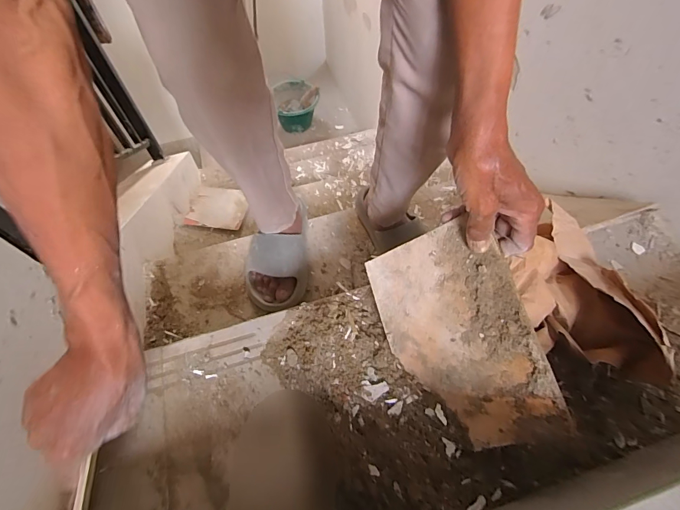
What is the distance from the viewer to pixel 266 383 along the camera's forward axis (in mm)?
443

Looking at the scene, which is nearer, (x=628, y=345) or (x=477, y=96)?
(x=477, y=96)

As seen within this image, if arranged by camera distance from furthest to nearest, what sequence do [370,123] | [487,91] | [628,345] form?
[370,123]
[628,345]
[487,91]

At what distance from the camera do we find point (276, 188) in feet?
1.888

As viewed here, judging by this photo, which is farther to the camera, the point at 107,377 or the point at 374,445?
the point at 374,445

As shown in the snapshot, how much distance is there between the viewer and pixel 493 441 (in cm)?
34.9

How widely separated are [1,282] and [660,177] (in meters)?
0.828

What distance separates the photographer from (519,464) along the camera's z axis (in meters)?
0.372

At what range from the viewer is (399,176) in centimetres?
51.5

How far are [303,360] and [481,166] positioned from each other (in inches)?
11.67

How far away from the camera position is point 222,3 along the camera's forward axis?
1.107ft

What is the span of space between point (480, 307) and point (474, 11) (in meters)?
0.260

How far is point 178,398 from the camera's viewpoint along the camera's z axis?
1.431ft

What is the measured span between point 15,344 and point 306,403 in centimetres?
31.0

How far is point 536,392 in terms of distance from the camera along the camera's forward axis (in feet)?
1.081

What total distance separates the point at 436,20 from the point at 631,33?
375 millimetres

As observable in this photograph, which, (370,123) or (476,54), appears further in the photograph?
(370,123)

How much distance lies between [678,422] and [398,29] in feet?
1.682

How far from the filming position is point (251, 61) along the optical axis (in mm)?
387

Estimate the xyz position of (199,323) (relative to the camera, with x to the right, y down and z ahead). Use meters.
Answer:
(-0.263, 0.129, 0.673)

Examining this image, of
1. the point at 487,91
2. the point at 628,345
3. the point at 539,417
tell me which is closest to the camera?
the point at 487,91

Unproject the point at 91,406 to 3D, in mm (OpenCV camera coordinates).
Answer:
(-193, 118, 280)

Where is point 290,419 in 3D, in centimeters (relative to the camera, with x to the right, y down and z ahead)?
(-5.8, 19.3, 42.0)
